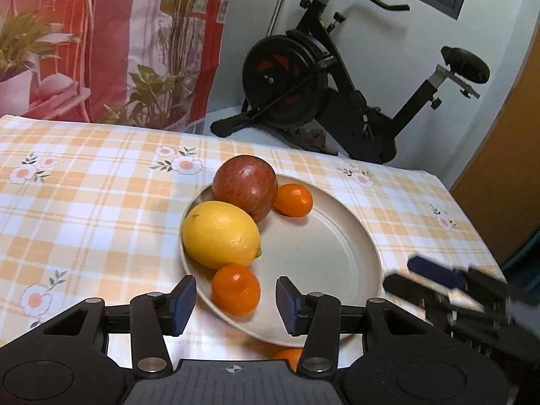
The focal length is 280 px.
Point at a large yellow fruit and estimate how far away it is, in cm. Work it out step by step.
Location: (220, 235)
Endpoints: (181, 238), (257, 230)
Size in the image = √((257 - 181)² + (238 - 230)²) = 76 px
Actual size ≈ 5.9 cm
Distance from the camera = focal length · actual size / size in the image = 280 · 5.9 / 76 = 21.7 cm
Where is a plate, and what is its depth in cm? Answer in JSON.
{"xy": [326, 252], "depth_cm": 27.7}
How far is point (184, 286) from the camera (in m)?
0.12
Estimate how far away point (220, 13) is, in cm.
71.5
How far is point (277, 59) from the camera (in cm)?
114.7
